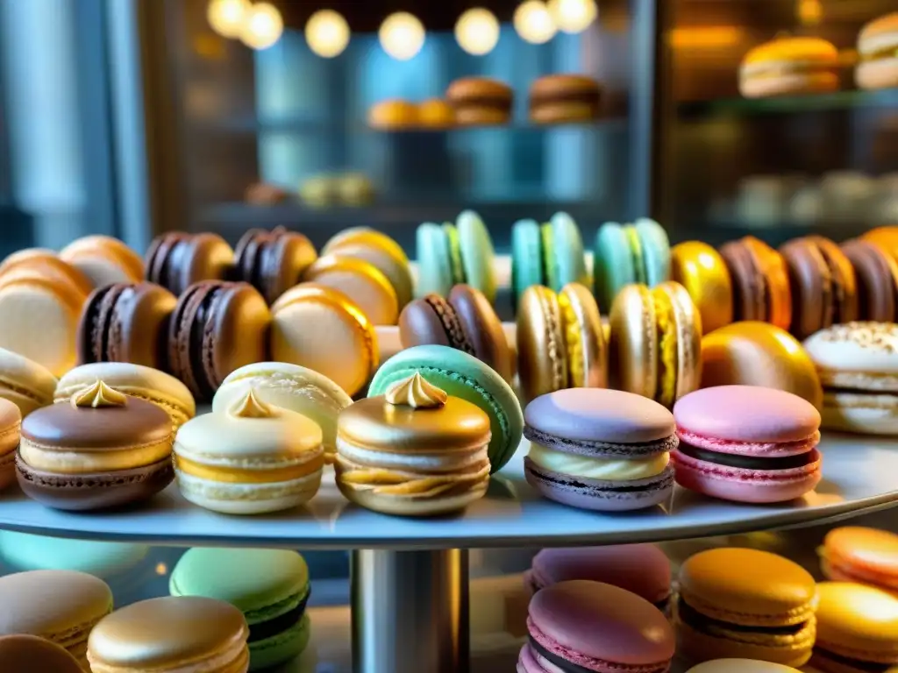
Q1. From the camera's point of view, how much farther is the surface at 15,316 than the cream colored macaron at 250,458?
A. 0.241 m
B. 0.119 m
C. 0.487 m
A1. B

Q2. Taking depth into account, what's the distance between the pink macaron at 746,443 and the lavender macaron at 599,449?
A. 0.098 m
B. 0.047 m
C. 0.203 m
A2. B

Q3. What distance separates the surface at 117,413 from the cream colored macaron at 250,458?
A. 0.048 m
B. 0.087 m
A3. A

Q4. Please tell me the depth of the pink macaron at 746,443 as seen from the camera.
A. 0.208 m
B. 0.402 m
C. 0.055 m
D. 0.107 m
A4. B

Q5. closest to cam between the lavender macaron at 599,449 and the golden pastry in background at 759,360?
A. the golden pastry in background
B. the lavender macaron
A5. B

Q6. How far away does the macaron at 464,387 sit from the point where this was shot?
A. 0.415 m
B. 0.192 m
C. 0.089 m
D. 0.897 m
A6. A

Q7. please estimate depth for the surface at 761,417
A. 0.090 m
B. 0.407 m
C. 0.866 m
D. 0.191 m
A7. B

